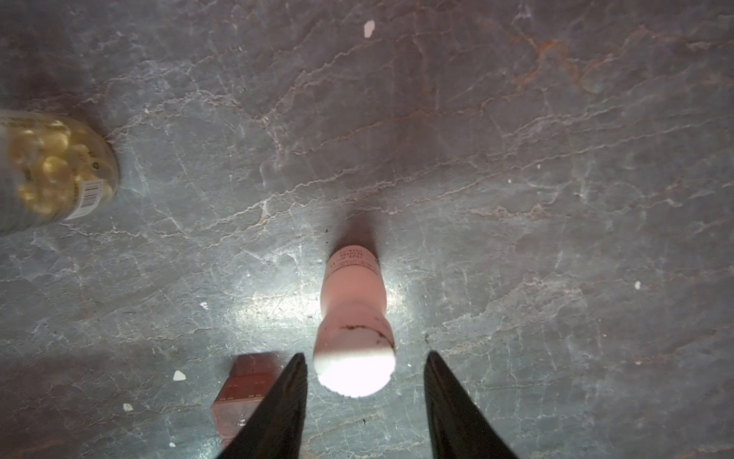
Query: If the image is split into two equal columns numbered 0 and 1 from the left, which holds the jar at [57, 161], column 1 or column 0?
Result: Column 0.
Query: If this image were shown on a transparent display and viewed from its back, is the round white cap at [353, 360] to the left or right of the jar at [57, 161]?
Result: Left.
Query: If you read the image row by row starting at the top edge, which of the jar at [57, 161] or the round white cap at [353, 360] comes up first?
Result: The jar.
